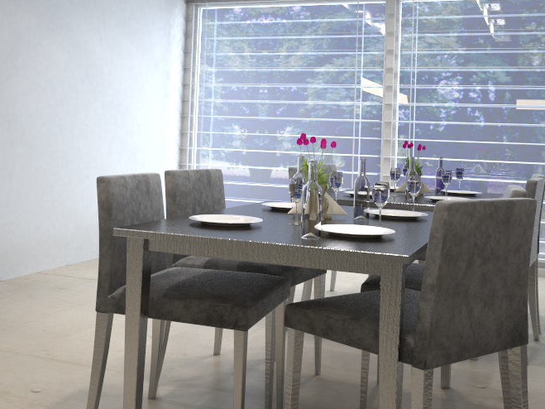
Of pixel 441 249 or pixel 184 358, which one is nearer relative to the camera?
pixel 441 249

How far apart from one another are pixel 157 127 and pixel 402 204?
10.5ft

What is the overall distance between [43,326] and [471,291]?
2.24 meters

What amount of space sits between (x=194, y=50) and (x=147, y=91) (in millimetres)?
781

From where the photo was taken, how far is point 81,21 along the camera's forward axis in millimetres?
4838

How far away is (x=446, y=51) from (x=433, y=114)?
50 cm

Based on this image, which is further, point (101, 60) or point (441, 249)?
point (101, 60)

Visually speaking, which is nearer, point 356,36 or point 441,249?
point 441,249

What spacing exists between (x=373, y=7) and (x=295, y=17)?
662 millimetres

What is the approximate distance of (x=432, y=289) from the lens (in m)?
1.70

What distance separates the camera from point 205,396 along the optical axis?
8.52ft

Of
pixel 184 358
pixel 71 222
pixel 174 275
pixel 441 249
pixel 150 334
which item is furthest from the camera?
pixel 71 222

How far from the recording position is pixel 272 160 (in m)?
6.16

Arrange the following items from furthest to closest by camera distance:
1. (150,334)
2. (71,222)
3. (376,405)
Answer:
(71,222) > (150,334) > (376,405)

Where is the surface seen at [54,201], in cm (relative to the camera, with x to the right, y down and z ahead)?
(-142, -2, 475)

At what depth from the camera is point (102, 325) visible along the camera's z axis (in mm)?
2104

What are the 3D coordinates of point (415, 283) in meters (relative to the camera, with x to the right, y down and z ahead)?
(0.45, 0.24, 2.36)

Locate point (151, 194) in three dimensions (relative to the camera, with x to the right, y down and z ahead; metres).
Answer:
(-0.39, -0.03, 2.35)

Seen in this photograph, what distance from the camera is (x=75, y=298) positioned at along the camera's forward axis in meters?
3.98

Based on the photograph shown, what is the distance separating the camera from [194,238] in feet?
6.12

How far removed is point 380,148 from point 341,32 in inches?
38.5

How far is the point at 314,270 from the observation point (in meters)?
2.76

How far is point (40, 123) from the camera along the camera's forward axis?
14.9 feet
